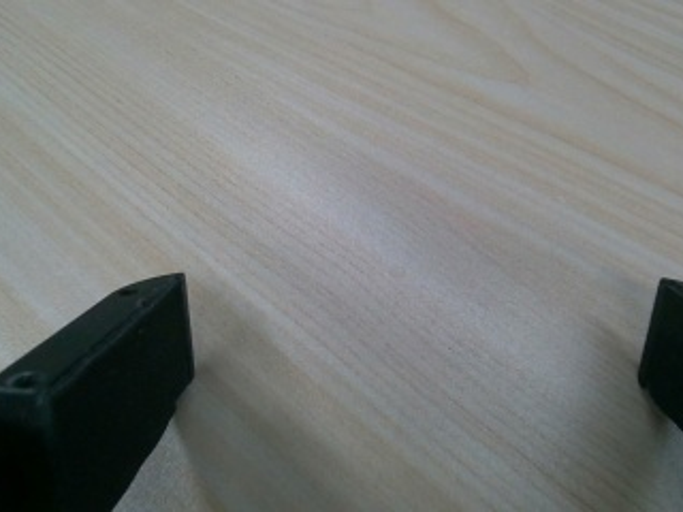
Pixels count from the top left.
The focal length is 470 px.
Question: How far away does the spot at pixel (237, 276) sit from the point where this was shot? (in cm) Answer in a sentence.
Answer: That's 11.2 centimeters.

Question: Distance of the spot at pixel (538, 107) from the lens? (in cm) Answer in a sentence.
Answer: The spot at pixel (538, 107) sits about 13.0 centimeters away.

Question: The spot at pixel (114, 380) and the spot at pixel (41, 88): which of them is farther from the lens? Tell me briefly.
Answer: Probably the spot at pixel (41, 88).

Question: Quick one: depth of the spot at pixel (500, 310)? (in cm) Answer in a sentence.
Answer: The spot at pixel (500, 310) sits about 10.5 centimeters away.

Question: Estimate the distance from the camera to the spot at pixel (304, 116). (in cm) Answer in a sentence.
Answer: It's roughly 13.3 centimeters from the lens.

